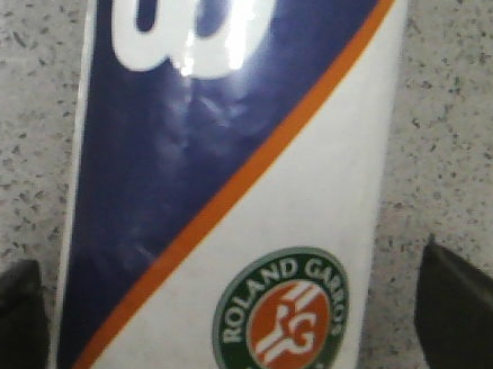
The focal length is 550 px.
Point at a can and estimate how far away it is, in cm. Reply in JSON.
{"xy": [249, 3], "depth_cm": 8.3}
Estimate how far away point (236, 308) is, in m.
0.090
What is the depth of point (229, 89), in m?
0.084
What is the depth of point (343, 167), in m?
0.092
